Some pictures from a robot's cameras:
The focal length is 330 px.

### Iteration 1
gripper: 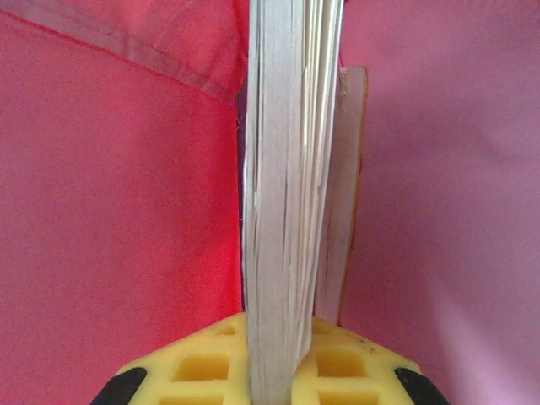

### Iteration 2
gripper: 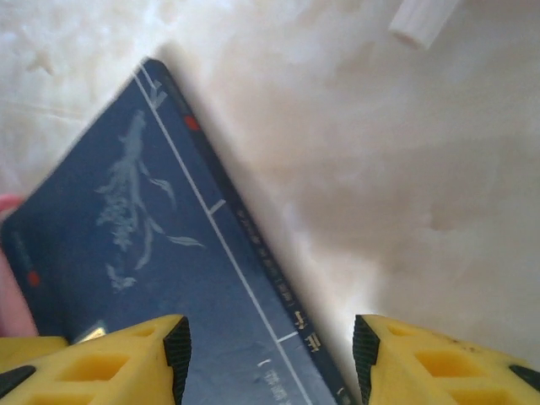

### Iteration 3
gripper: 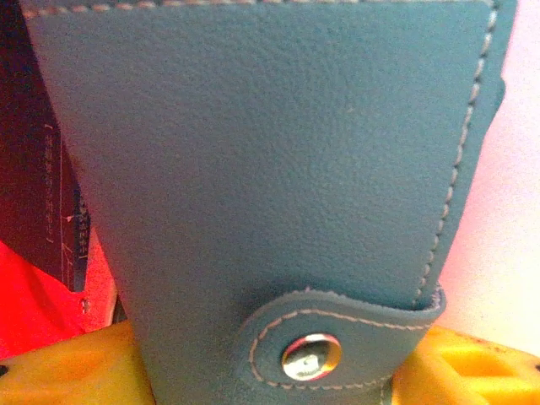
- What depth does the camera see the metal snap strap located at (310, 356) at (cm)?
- about 5.8 cm
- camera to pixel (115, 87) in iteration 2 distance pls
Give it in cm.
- about 15.8 cm
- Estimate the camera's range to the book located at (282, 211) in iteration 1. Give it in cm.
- about 5.9 cm
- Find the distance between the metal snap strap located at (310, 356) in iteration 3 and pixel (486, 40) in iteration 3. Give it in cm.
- about 5.5 cm
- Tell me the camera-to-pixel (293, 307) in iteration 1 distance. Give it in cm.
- about 6.1 cm
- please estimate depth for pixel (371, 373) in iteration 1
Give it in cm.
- about 6.1 cm
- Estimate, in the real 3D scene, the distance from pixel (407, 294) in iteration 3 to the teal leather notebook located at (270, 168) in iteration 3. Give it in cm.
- about 3.5 cm
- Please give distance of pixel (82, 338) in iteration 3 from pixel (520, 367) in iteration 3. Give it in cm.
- about 9.1 cm
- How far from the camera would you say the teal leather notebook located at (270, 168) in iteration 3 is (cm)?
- about 4.9 cm
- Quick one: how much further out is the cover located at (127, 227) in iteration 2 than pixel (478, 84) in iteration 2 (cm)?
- about 5.2 cm
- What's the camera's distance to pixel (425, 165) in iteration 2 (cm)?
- about 9.2 cm
